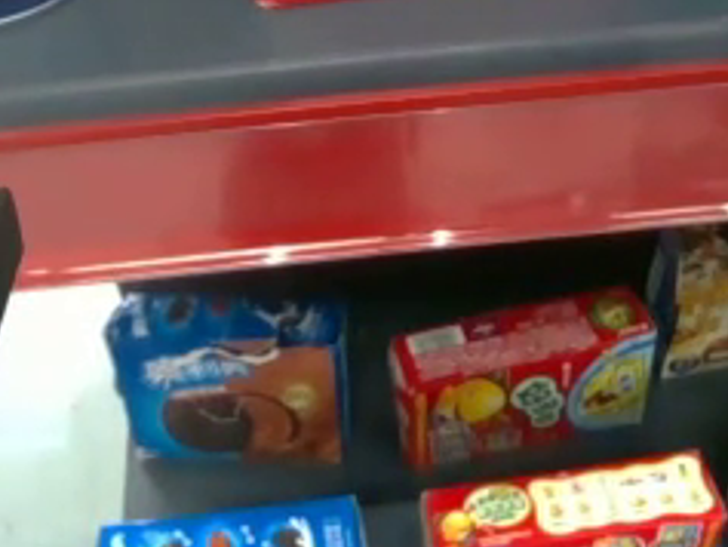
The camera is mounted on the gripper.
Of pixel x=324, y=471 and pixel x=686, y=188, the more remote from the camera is pixel x=324, y=471.
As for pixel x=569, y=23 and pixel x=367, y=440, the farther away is pixel x=367, y=440.
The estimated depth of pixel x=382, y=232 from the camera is 259 mm.
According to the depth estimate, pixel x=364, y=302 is 650 mm from the camera.
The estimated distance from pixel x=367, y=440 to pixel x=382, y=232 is 402 mm.
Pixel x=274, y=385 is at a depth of 600 mm.
